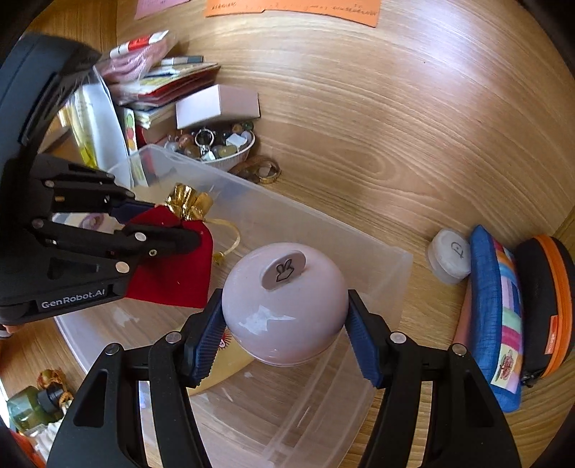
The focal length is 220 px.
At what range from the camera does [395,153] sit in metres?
0.207

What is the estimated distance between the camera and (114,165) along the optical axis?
0.244m

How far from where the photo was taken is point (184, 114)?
204 mm

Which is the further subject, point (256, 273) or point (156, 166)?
point (156, 166)

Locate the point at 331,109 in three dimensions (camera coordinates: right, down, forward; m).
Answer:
(0.051, -0.140, 0.208)

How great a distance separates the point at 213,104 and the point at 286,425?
11.18 inches

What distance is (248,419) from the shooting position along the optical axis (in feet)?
0.389

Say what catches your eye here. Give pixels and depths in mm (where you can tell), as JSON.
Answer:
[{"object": "round pale pink case", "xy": [284, 306], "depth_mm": 84}, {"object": "small white jar", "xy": [449, 259], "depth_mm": 198}, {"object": "blue striped pouch", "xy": [499, 317]}, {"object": "black-orange case", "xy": [550, 302]}]

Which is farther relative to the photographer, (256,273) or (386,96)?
(386,96)

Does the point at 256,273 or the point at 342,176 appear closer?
the point at 256,273

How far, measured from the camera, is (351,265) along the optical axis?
0.157 m

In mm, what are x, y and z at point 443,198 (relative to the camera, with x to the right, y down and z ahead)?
(186, -48, 207)

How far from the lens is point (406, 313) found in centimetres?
18.4

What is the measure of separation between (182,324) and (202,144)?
18.3 cm

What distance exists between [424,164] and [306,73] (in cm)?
16.2

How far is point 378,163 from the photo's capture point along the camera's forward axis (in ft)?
0.735

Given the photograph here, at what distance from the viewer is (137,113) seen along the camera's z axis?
18.6 centimetres
